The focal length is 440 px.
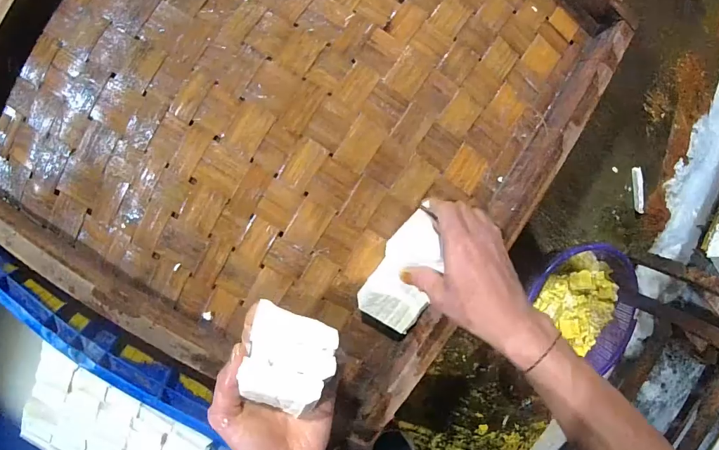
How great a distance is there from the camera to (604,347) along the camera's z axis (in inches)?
37.15

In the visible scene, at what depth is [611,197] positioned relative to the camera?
1017 mm

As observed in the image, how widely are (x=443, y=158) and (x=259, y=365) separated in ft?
0.904

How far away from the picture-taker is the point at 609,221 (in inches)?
40.30

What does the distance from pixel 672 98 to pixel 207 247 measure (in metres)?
1.295

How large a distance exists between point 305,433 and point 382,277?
0.580ft

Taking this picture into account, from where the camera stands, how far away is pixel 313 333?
0.307 metres

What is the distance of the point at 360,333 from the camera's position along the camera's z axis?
459 millimetres

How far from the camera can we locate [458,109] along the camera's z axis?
43.2 centimetres

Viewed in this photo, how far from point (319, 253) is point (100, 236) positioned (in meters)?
0.234

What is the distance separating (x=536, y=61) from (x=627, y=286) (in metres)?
0.731

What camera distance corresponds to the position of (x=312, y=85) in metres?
0.406

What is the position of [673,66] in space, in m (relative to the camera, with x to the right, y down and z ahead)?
(0.927, -0.510, 0.993)

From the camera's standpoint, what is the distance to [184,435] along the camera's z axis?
546 millimetres

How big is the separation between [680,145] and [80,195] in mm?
1418

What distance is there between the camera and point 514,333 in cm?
31.0

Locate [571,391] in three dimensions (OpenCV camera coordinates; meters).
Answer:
(0.161, 0.124, 0.285)

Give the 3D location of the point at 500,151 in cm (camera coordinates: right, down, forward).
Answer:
(15.3, -8.2, 45.4)
